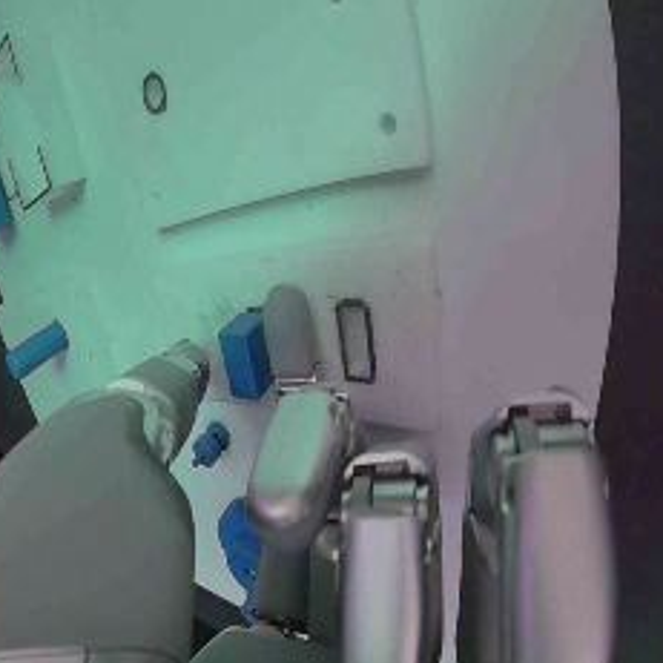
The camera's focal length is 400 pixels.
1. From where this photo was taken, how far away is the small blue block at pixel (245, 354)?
12.9 centimetres
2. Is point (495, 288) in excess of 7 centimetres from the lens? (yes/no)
Yes
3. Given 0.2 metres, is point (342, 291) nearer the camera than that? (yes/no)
Yes
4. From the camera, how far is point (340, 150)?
11.1 centimetres
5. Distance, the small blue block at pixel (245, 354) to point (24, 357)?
15.0 centimetres
